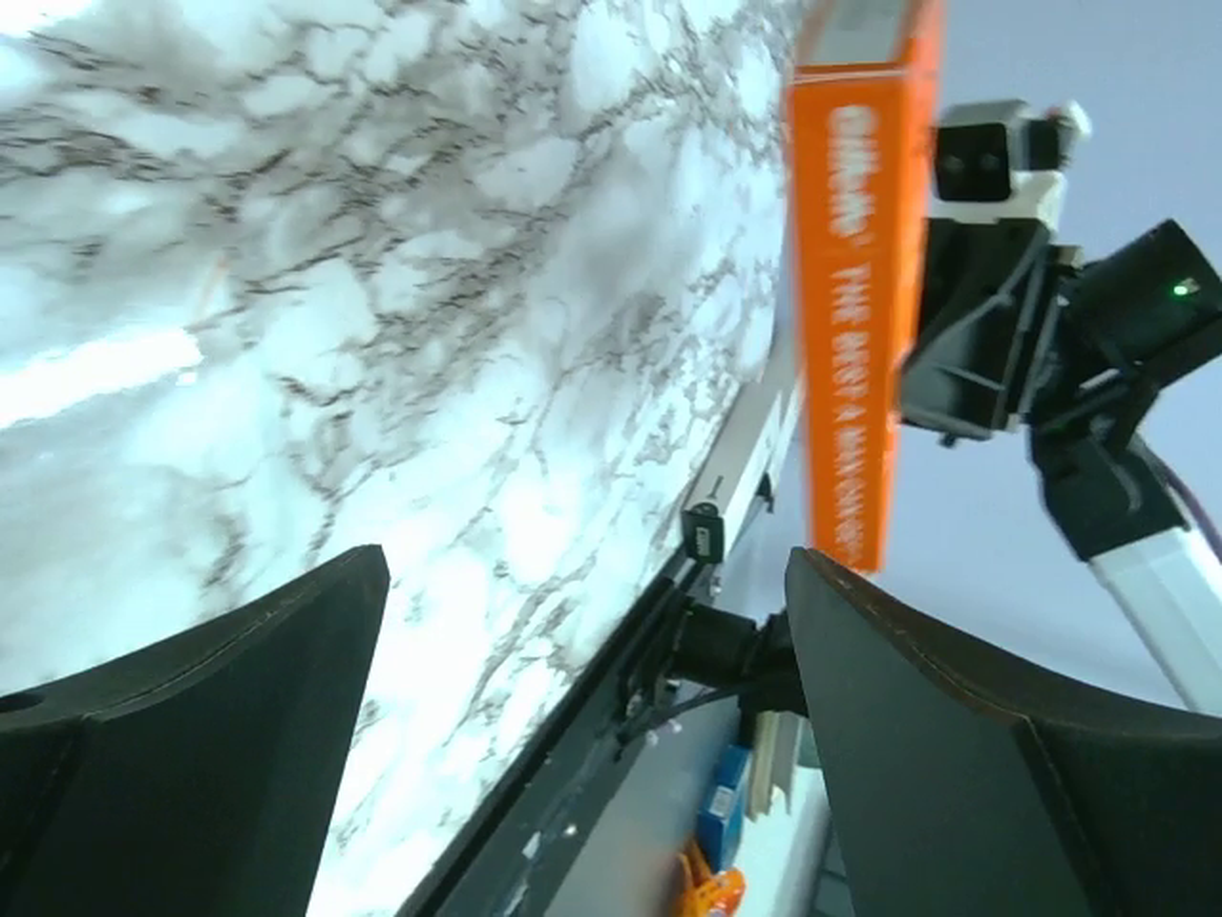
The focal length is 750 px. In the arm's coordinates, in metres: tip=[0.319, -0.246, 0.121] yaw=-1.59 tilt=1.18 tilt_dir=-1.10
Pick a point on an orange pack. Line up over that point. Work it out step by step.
Orange pack: at (863, 85)
Spot straight below the gripper: (214, 469)
Gap right in the image ≈ 0.060 m
Gap up in the image ≈ 0.087 m
Image right, in the arm's axes = (cos(yaw), sin(yaw)) = (cos(-1.59), sin(-1.59)) = (-0.019, -1.000)
Image up, in the arm's axes = (-sin(yaw), cos(yaw)) = (1.000, -0.019)
Move = gap right · image right + gap up · image up = 0.060 · (-0.019, -1.000) + 0.087 · (1.000, -0.019) = (0.086, -0.062) m
Target = tip + move = (0.319, -0.246) + (0.086, -0.062) = (0.405, -0.308) m
Distance to move = √(0.086² + (-0.062)²) = 0.106 m
Lined up to begin with (within 0.02 m)? 0.106 ≥ 0.02, so no
